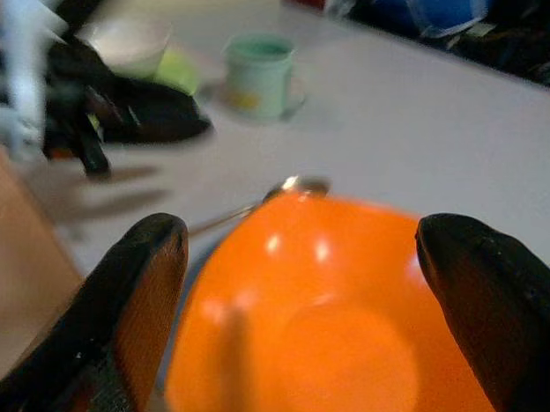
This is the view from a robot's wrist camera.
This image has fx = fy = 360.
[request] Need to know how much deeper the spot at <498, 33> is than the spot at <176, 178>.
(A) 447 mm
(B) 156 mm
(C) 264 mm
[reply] A
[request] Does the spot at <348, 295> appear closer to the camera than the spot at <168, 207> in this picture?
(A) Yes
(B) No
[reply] A
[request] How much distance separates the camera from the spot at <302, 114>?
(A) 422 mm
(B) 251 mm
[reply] A
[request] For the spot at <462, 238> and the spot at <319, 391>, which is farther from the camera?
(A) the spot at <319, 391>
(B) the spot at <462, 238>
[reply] A
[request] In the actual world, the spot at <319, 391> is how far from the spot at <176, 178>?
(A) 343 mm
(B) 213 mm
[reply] B
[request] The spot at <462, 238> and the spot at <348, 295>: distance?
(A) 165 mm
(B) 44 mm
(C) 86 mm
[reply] A
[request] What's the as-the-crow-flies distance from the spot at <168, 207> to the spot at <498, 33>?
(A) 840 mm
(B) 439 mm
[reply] A
